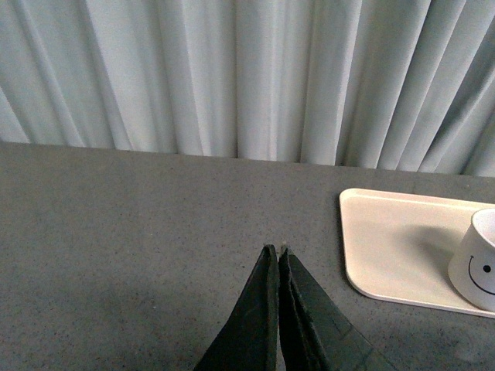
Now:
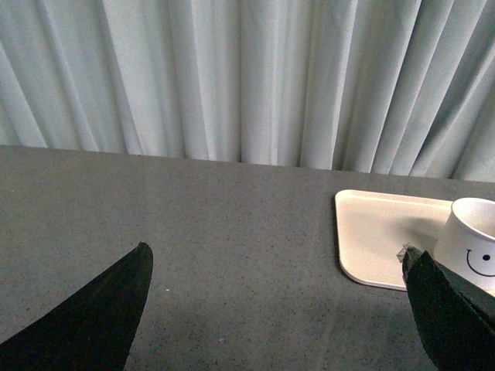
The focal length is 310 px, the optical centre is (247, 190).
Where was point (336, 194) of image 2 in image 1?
[341, 194]
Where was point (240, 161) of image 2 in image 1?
[236, 155]
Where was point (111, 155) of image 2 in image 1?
[98, 151]
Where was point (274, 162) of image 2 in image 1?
[273, 157]
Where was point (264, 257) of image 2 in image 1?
hidden
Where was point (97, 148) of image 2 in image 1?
[83, 144]
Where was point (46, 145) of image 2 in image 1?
[28, 140]
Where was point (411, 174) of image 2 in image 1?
[421, 169]
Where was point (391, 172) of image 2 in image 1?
[399, 167]
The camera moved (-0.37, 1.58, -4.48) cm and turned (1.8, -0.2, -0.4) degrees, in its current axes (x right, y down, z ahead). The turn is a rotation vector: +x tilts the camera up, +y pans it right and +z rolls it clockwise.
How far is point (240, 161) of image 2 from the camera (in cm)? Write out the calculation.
Same point in image 1: (236, 155)
Lens distortion: small
Without the rotation = (236, 155) rotated by (-1.8, 0.2, 0.4) degrees = (237, 165)
Parallax in y = 165 - 161 = 4 px, too small to triangulate
Depth ~ 72.2 cm
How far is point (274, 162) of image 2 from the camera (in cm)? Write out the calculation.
Same point in image 1: (273, 157)
Lens distortion: small
Without the rotation = (273, 157) rotated by (-1.8, 0.2, 0.4) degrees = (274, 167)
Parallax in y = 167 - 162 = 5 px, too small to triangulate
Depth ~ 69.8 cm
